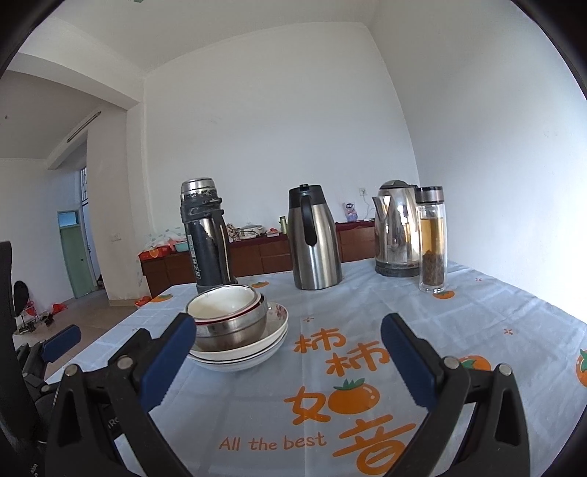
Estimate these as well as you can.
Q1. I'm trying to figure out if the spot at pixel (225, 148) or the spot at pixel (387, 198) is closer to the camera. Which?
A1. spot at pixel (387, 198)

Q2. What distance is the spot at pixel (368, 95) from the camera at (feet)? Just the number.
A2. 7.4

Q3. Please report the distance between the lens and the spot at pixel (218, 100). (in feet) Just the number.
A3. 7.9

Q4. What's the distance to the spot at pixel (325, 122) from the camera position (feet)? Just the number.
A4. 7.8

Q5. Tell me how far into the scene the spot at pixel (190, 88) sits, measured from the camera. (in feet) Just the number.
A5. 7.8

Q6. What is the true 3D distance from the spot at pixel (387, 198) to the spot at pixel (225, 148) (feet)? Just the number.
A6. 8.3

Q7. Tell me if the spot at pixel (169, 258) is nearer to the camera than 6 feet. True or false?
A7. False.

